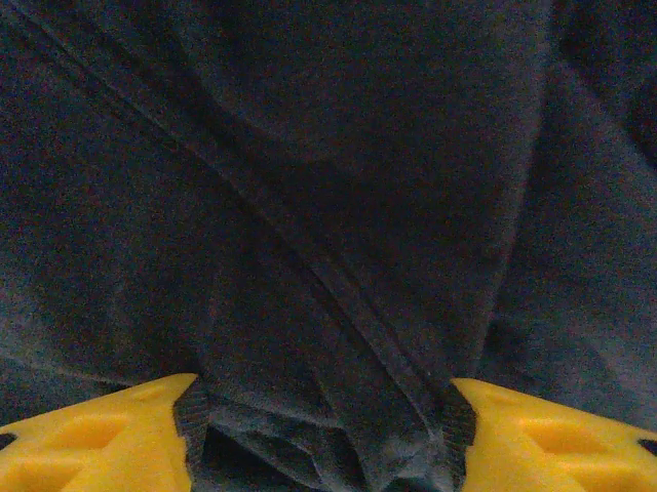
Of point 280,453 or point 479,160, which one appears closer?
point 479,160

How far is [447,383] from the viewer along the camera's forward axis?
0.098 metres

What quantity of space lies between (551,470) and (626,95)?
0.263 feet

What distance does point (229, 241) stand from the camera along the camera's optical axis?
0.090 meters

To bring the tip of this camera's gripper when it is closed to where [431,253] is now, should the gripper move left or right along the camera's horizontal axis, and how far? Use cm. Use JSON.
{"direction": "right", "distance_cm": 2.4}

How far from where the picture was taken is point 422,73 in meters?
0.078

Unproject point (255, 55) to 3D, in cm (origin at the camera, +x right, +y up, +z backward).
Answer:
(-1.3, 3.8, -8.0)

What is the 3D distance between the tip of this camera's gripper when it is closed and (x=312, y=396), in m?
0.003

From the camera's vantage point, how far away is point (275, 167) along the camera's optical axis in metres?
0.086

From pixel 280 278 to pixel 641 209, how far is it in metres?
0.084

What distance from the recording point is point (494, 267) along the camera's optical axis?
93 mm

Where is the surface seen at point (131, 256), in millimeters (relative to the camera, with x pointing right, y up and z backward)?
(-42, -2, -88)

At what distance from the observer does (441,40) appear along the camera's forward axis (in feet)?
0.246

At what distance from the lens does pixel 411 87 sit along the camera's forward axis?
3.13 inches

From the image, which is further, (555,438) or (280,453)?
(280,453)

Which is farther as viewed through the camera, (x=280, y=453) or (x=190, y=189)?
(x=280, y=453)

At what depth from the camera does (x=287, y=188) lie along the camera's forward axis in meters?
0.088

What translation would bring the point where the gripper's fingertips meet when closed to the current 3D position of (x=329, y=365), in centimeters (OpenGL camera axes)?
(0.1, 0.7, 0.0)

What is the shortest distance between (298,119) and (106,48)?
0.128 ft

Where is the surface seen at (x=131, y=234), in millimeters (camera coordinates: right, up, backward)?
(-41, 3, -87)

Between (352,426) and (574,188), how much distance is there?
3.00 inches

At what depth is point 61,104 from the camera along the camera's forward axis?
8.1cm

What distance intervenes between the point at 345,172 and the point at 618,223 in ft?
0.216

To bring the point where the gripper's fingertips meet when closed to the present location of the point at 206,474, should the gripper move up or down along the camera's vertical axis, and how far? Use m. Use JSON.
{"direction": "down", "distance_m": 0.030}
